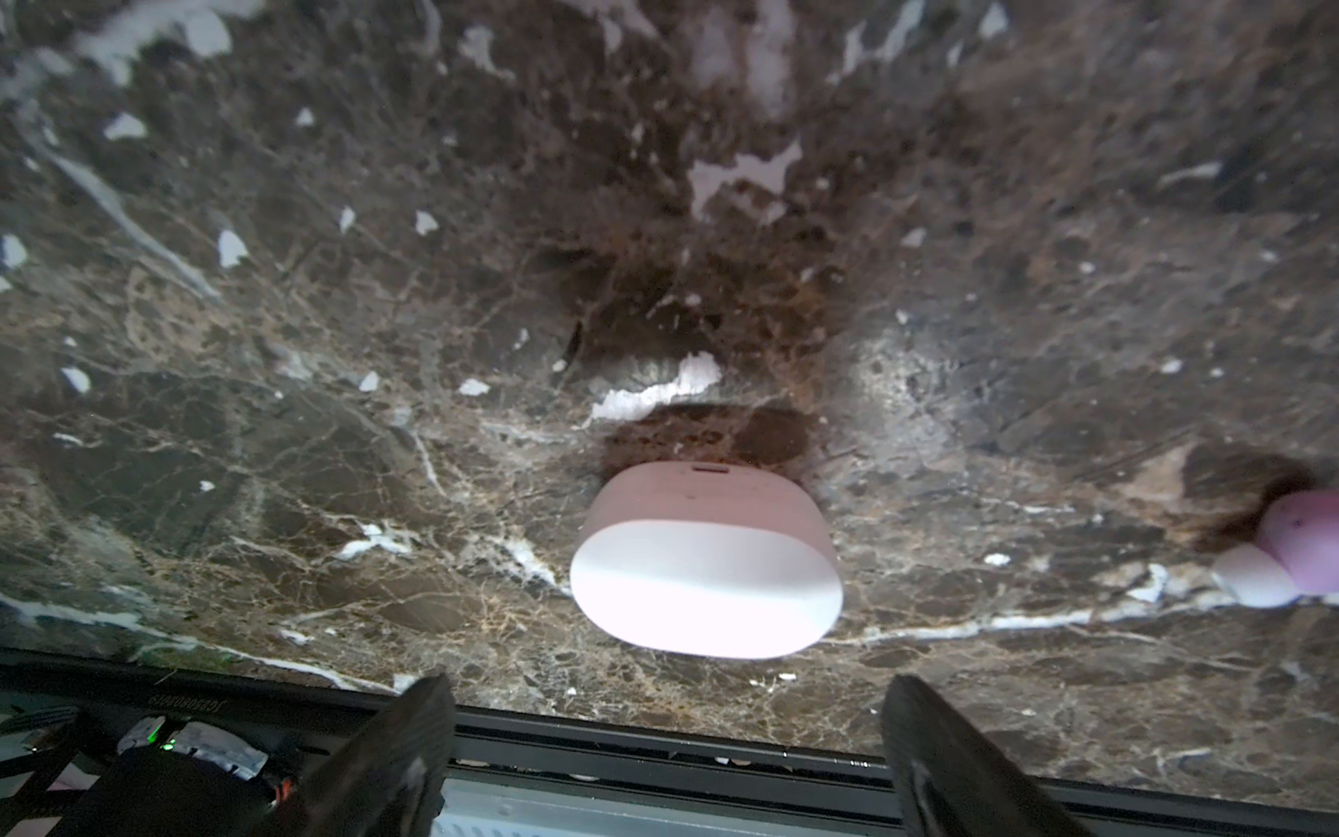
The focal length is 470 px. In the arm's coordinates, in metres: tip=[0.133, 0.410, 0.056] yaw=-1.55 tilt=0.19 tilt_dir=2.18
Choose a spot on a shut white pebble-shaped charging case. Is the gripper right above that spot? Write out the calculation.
Shut white pebble-shaped charging case: at (707, 572)
Spot straight below the gripper: (670, 623)
Error right in the picture ≈ 0.007 m
Error up in the picture ≈ 0.017 m
Picture right, in the arm's axes = (cos(yaw), sin(yaw)) = (cos(-1.55), sin(-1.55)) = (0.021, -1.000)
Picture up, in the arm's axes = (-sin(yaw), cos(yaw)) = (1.000, 0.021)
Move = error right × picture right + error up × picture up = 0.007 × (0.021, -1.000) + 0.017 × (1.000, 0.021) = (0.017, -0.007) m
Target = tip + move = (0.133, 0.410) + (0.017, -0.007) = (0.150, 0.403) m
Distance to move = √(0.017² + (-0.007)²) = 0.018 m
Lined up (within 0.02 m)? 0.018 < 0.02, so yes
